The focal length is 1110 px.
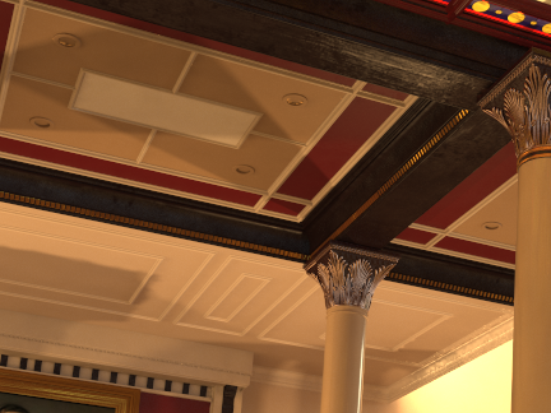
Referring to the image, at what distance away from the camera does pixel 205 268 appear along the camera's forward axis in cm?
1154

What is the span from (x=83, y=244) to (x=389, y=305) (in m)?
3.34

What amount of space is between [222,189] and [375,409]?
638 cm

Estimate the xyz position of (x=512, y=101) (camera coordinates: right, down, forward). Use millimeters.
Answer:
(1444, -633, 7013)

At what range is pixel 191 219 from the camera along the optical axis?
32.3 feet

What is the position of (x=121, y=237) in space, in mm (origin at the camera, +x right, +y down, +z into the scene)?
(-1476, 320, 10975)

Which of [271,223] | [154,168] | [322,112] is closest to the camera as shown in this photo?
[322,112]

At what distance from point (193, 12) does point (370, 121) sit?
201 cm

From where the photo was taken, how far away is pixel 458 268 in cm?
1052

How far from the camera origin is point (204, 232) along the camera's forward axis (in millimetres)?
9845

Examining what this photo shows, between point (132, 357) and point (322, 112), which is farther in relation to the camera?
point (132, 357)

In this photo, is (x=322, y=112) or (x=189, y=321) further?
(x=189, y=321)

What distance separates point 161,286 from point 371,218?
144 inches

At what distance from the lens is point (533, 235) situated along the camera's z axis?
6586mm

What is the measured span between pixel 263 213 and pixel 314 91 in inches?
80.7

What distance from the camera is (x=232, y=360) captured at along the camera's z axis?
547 inches

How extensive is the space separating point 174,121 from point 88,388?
19.1ft

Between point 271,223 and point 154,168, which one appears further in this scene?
point 271,223

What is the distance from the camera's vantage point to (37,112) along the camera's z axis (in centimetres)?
866

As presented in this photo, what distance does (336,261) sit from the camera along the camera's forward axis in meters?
9.58

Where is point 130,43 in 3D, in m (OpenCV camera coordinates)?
(-0.95, -1.02, 7.72)

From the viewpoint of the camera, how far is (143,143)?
8.95m

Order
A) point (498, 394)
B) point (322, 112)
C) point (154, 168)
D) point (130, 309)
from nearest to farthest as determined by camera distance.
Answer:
point (322, 112) → point (154, 168) → point (130, 309) → point (498, 394)
